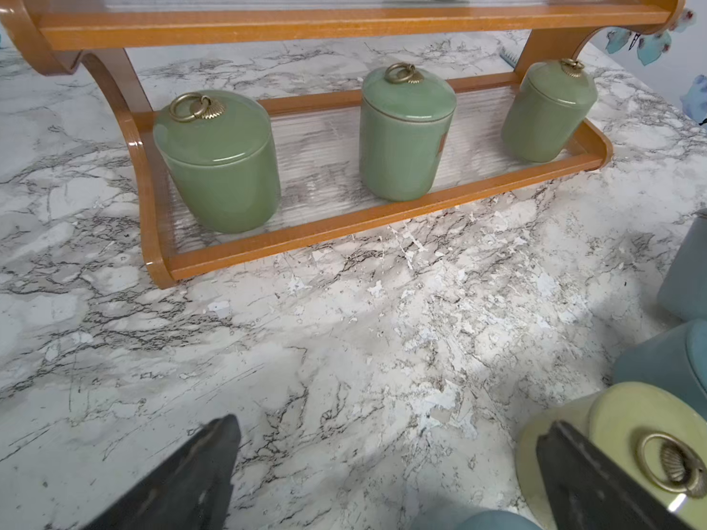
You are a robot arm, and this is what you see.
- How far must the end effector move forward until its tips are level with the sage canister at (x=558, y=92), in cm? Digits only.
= 28.5
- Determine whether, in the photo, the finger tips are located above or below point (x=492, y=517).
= Above
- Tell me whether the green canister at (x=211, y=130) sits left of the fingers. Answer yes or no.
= Yes
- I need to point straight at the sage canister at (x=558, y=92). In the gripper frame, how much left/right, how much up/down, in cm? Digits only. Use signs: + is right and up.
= (+17.0, +7.4)
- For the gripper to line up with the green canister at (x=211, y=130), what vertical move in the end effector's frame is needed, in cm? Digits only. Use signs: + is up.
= +5.8
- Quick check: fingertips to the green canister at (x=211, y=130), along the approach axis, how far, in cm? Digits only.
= 16.0
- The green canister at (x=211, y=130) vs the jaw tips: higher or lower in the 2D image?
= Higher
